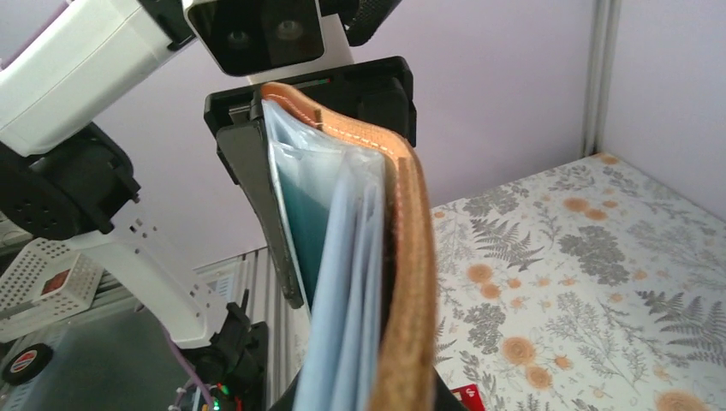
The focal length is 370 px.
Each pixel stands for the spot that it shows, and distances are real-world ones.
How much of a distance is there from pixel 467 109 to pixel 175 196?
0.59 m

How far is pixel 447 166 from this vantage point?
0.78 m

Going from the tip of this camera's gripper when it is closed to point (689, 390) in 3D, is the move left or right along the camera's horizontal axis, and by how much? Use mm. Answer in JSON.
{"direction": "right", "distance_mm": 364}

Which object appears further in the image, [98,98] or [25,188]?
[25,188]

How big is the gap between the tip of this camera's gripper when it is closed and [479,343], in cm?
47.8

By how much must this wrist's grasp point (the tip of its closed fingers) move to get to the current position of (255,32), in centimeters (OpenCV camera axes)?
(-4.2, -9.8, 3.8)

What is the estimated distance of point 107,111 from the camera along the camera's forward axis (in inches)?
23.91

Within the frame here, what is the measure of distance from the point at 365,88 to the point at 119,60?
0.18m

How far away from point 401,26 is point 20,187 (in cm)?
54.2

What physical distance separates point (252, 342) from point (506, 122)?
0.63m

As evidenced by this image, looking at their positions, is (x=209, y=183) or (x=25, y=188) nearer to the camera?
(x=25, y=188)

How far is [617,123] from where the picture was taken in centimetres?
72.2

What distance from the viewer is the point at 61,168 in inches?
12.34

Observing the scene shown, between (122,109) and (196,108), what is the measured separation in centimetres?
11.7

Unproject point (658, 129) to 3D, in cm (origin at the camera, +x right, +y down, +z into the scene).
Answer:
(51.3, -13.8, 63.3)

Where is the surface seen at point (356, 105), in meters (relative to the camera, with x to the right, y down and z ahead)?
(-0.004, -0.045, 0.162)

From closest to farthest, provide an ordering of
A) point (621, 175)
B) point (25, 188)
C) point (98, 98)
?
point (98, 98) < point (25, 188) < point (621, 175)

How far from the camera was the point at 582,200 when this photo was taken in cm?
68.0

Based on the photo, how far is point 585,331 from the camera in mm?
491

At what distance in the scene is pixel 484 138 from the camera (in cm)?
75.5

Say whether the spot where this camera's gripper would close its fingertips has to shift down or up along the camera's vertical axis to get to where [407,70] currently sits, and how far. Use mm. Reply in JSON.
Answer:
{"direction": "up", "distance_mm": 100}

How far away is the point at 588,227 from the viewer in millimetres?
627

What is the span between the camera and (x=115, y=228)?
1.160 feet

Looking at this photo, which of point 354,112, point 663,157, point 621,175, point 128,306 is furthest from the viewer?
point 128,306

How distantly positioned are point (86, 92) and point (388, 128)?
23.8cm

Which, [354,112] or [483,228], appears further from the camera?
[483,228]

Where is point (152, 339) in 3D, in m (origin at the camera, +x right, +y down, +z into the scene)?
(-0.397, 0.245, 0.683)
